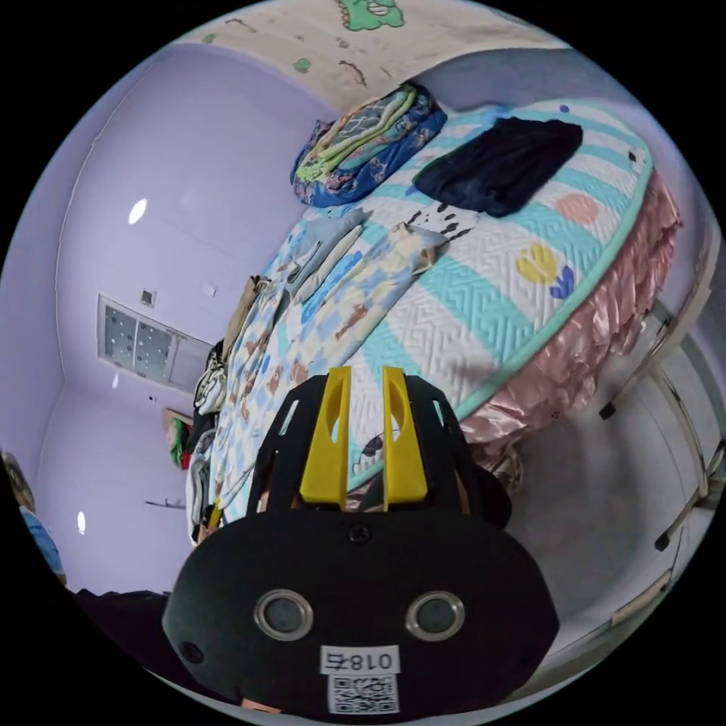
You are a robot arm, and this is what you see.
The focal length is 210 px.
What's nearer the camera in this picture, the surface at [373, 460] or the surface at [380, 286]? The surface at [373, 460].
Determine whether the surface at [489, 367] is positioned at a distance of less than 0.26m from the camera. Yes.
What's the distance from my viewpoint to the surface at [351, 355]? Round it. ~0.33m.
